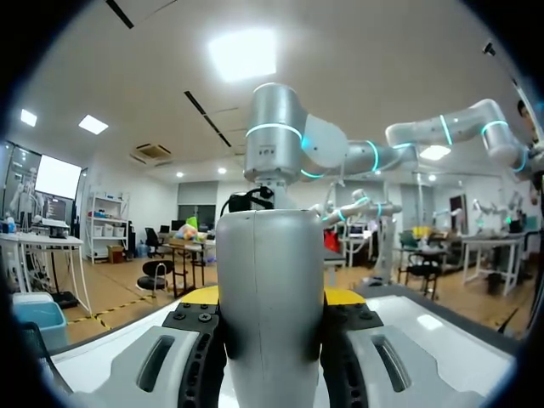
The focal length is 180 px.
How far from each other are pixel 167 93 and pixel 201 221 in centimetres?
394.3

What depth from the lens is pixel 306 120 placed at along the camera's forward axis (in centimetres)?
29.9

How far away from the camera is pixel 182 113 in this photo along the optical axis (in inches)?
84.80

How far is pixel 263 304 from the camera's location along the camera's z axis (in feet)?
0.218

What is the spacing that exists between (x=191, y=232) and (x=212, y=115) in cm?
173.9

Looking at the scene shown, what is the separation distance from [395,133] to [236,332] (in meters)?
0.638

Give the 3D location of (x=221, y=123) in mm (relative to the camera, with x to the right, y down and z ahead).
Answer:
(-888, -1403, 2585)

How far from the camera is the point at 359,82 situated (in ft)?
5.113

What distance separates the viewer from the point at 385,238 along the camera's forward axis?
5.850 feet

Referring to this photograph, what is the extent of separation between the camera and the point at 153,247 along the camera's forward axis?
438.7cm

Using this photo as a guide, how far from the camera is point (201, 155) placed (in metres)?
3.693

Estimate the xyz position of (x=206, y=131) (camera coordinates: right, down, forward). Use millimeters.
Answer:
(-1221, -1375, 2756)

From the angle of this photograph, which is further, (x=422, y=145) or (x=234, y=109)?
(x=234, y=109)

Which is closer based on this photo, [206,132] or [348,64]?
[348,64]

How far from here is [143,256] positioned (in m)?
3.784

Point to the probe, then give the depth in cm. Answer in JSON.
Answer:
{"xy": [269, 289], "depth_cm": 6.7}

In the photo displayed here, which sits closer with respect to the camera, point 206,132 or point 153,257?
point 206,132

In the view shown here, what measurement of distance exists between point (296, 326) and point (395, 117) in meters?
3.065
